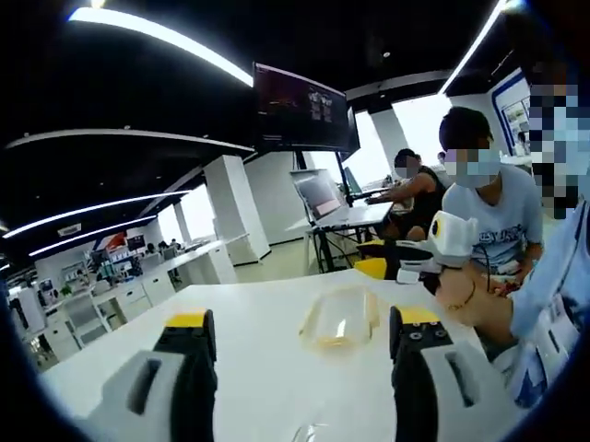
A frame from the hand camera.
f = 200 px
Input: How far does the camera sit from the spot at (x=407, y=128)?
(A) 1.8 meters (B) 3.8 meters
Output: B
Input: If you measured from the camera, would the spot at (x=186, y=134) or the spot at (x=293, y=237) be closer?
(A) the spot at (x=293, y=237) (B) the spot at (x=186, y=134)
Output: B
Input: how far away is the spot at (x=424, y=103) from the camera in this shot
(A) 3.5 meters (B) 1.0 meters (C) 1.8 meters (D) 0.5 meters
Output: A
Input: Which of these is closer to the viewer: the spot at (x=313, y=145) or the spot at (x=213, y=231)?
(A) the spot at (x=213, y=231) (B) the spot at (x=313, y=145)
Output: B
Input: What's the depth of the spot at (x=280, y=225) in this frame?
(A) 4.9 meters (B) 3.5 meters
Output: A
